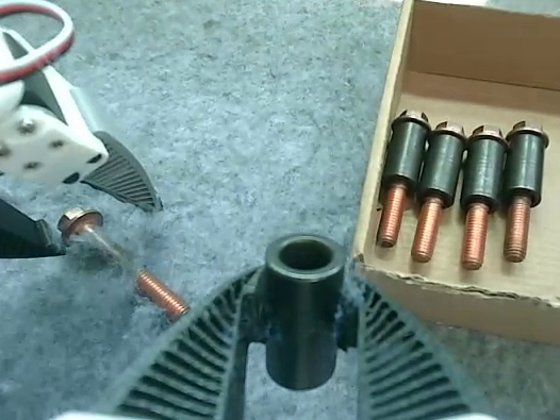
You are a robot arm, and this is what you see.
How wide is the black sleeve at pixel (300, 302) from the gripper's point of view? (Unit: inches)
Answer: 0.7 in
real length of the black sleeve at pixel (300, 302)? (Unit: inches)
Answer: 1.6 in
